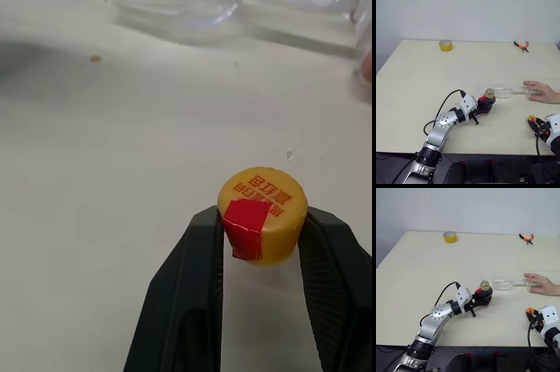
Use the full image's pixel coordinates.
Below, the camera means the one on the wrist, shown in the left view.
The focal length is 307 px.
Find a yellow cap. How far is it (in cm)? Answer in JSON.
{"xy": [263, 210], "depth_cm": 8.5}
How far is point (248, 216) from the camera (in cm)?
8.4
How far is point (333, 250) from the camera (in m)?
0.070
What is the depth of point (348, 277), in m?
0.064
